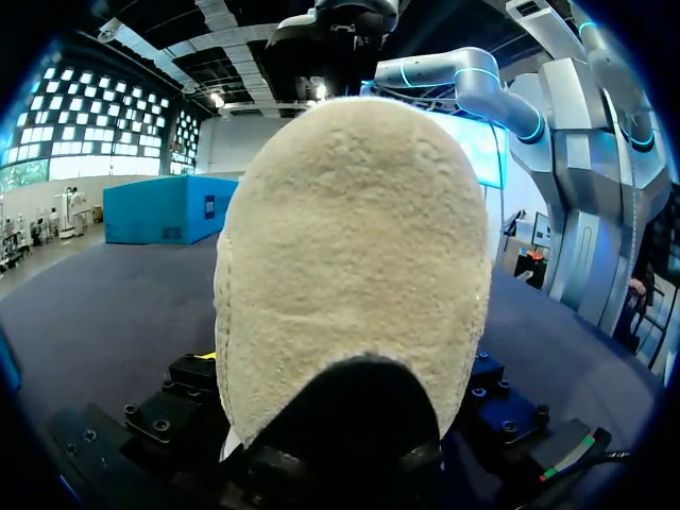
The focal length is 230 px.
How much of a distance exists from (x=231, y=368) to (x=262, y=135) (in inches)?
277.05

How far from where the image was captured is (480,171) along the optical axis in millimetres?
1668

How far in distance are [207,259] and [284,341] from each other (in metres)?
0.33

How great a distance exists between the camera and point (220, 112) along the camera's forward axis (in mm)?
4883

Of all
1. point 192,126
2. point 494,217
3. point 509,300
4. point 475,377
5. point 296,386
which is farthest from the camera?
point 192,126

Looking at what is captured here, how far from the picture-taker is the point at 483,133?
155.3cm

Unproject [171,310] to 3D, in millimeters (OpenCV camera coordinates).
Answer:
(-154, 47, 162)

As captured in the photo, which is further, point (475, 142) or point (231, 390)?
point (475, 142)

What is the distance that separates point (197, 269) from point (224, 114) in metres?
7.25

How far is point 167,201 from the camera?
1.109ft

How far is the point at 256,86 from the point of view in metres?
3.74

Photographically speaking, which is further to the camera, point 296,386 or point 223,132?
point 223,132

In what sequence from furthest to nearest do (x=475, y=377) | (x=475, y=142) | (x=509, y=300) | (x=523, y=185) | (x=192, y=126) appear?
(x=192, y=126) → (x=523, y=185) → (x=475, y=142) → (x=509, y=300) → (x=475, y=377)

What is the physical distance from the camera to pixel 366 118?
0.04 meters

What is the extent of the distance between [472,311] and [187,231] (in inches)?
18.24

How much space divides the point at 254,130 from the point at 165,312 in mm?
7019

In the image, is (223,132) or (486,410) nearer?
(486,410)

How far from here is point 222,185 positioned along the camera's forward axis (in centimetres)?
51.9

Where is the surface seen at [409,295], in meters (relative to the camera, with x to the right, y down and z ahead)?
(0.015, 0.007, 0.044)

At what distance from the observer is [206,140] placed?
207.08 inches

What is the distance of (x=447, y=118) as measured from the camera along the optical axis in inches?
64.62

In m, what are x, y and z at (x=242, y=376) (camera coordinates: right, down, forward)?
(-0.023, 0.028, 0.046)

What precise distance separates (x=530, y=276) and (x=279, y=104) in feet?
21.16
